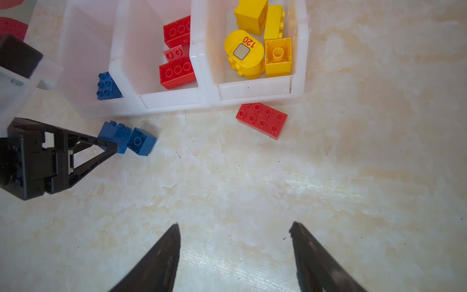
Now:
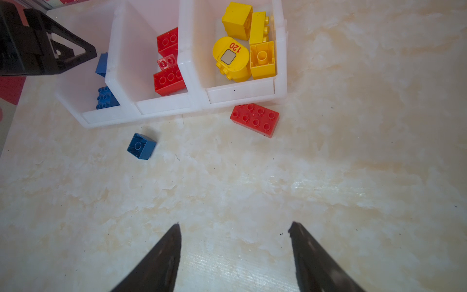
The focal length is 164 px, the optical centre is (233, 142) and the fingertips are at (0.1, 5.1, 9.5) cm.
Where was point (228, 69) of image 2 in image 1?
[241, 65]
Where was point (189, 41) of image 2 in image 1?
[203, 33]
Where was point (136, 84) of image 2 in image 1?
[141, 76]
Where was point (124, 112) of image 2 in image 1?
[127, 104]
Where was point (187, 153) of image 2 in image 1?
[189, 151]
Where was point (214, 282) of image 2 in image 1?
[213, 284]
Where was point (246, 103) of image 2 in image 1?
[254, 102]
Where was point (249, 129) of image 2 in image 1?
[255, 129]
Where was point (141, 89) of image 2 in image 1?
[147, 81]
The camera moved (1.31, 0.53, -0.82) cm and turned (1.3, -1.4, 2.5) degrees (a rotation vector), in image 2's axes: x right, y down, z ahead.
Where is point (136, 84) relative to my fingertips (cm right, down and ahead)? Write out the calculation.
Match in image 1: (141, 76)
Lens distortion: small
Without the rotation = (141, 76) rotated by (-1.3, 1.4, -2.5) degrees = (144, 85)
Shift in x = 144 - 136 = 8 px, too small to triangulate
Estimated depth ≈ 25.7 cm
Right of the camera ≈ -15.4 cm
Down from the camera ≈ -8.4 cm
Offset = (right, down, depth) - fingertips = (-15.4, -8.4, 25.7) - (0.1, 5.1, 9.5) = (-15.5, -13.5, 16.2) cm
Would the fingertips close on that exact spot? no
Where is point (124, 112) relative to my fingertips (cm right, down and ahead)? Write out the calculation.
Match in image 1: (127, 104)
Lens distortion: small
Without the rotation = (127, 104) rotated by (-1.3, 1.4, -2.5) degrees = (132, 113)
Shift in x = 132 - 124 = 8 px, too small to triangulate
Estimated depth ≈ 26.8 cm
Right of the camera ≈ -18.0 cm
Down from the camera ≈ -4.6 cm
Offset = (right, down, depth) - fingertips = (-18.0, -4.6, 26.8) - (0.1, 5.1, 9.5) = (-18.1, -9.7, 17.3) cm
Would the fingertips close on that exact spot? no
